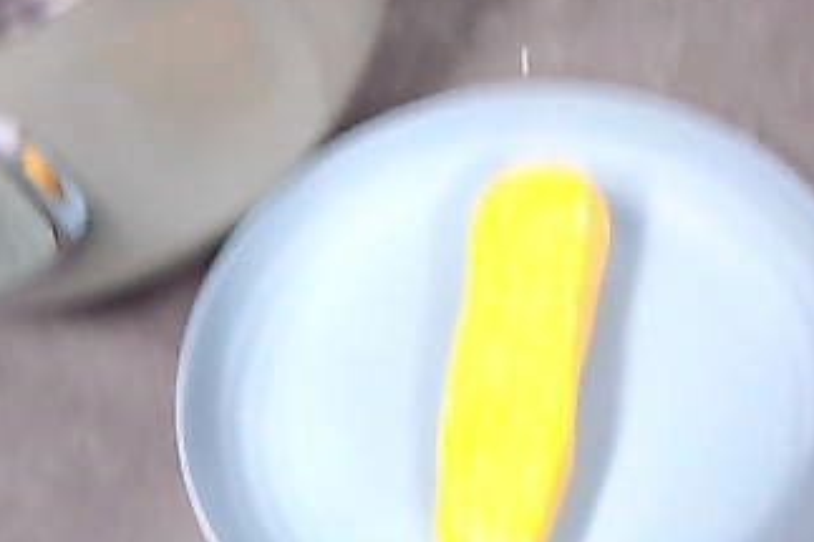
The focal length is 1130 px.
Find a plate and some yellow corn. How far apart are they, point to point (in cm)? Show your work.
Plate: pixel (737, 412), depth: about 32.9 cm
Yellow corn: pixel (540, 225), depth: about 32.6 cm
Gap in the image plane: about 7.8 cm
Depth gap = 32.9 - 32.6 = 0.3 cm
Distance = sqrt(gap in the image plane^2 + depth gap^2) = sqrt(7.8^2 + 0.3^2) = 7.8 cm
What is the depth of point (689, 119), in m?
0.348
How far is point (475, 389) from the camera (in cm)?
31.6
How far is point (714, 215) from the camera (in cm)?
34.9
